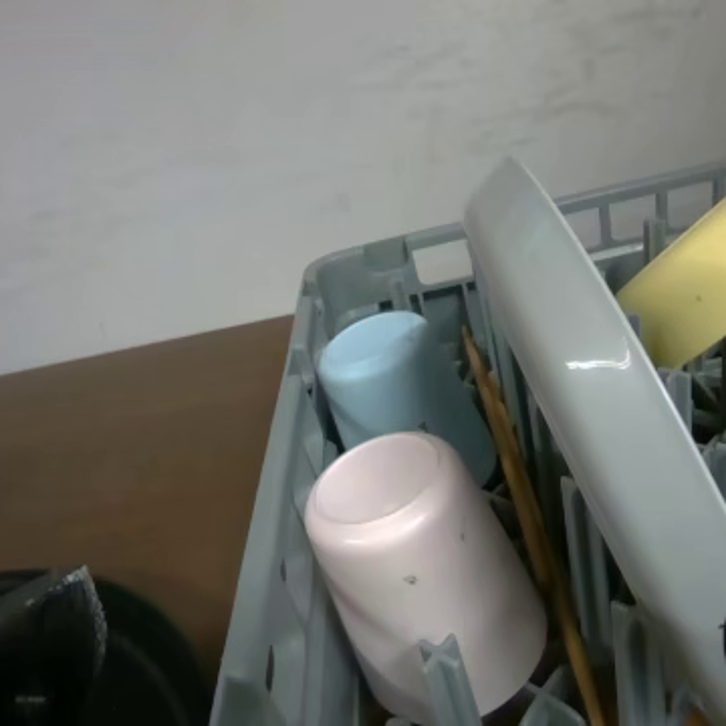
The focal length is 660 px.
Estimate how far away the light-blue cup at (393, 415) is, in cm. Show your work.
True size ≈ 6.3 cm
Edge pixels: (344, 440), (461, 382)
Apparent size = √((461 − 344)² + (440 − 382)²) = 131 px
Depth = focal length × true size ÷ apparent size = 660 × 6.3 ÷ 131 = 31.7 cm
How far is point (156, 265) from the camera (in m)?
0.616
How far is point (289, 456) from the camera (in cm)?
26.1
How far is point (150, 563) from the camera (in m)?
0.375
